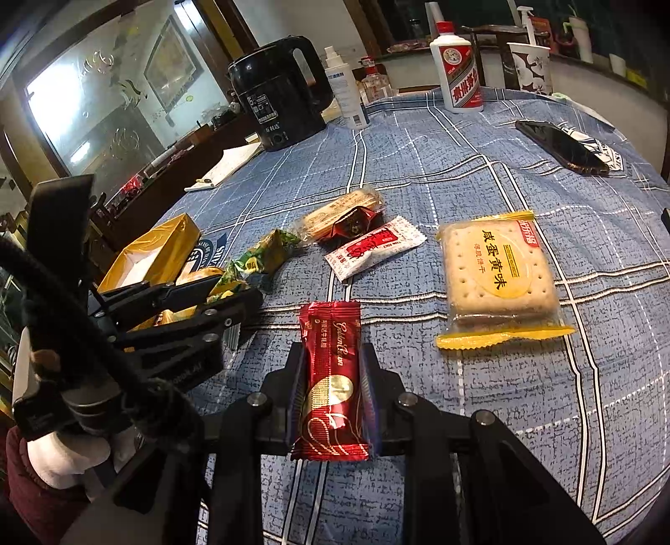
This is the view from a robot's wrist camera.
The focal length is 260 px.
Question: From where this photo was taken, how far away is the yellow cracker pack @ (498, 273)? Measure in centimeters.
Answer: It's 12.6 cm away.

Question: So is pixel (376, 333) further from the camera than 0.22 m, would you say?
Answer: no

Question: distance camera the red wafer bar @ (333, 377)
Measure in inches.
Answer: 4.3 in, roughly.

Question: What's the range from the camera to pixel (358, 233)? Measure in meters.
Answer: Roughly 0.208 m from the viewpoint.

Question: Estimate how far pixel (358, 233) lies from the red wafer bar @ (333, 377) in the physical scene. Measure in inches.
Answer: They're about 5.2 in apart.

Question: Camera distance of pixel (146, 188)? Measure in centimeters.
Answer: I'd say 108.6 cm.

